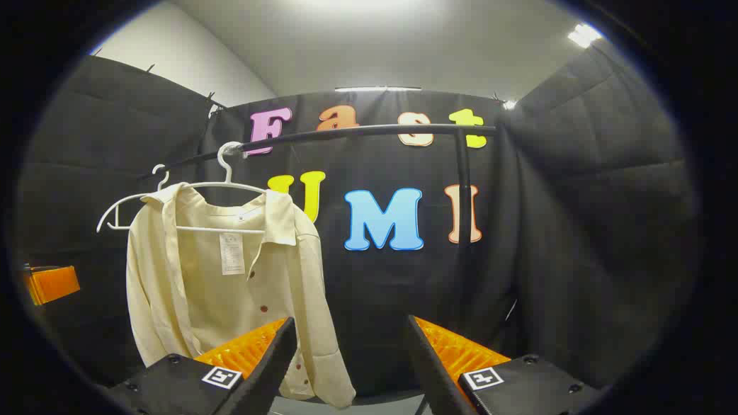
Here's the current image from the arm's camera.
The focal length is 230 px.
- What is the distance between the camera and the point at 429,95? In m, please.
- Approximately 1.157m
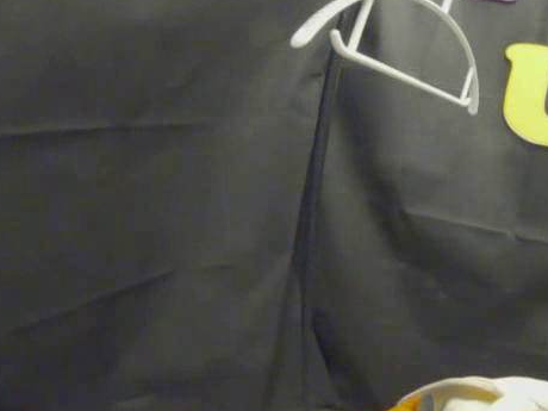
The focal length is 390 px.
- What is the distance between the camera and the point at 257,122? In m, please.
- Approximately 1.006m
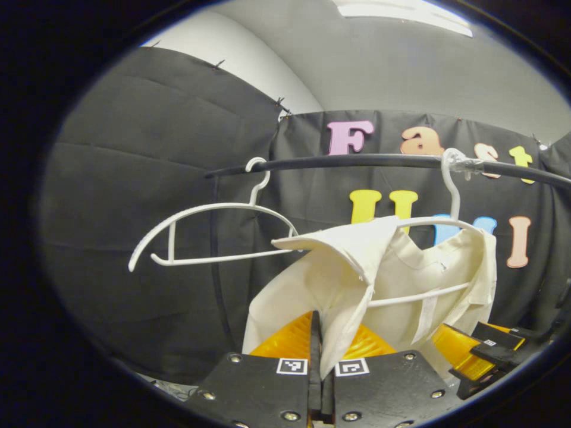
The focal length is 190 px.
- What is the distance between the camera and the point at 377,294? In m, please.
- Approximately 0.150m
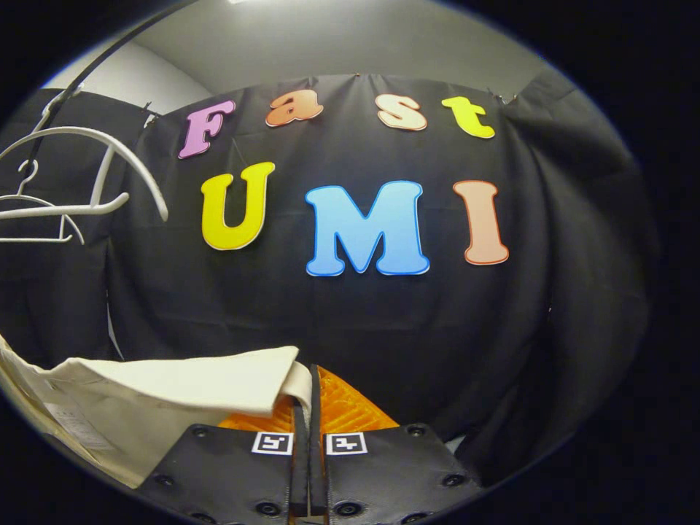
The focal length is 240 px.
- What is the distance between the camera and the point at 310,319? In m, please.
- Approximately 0.651m
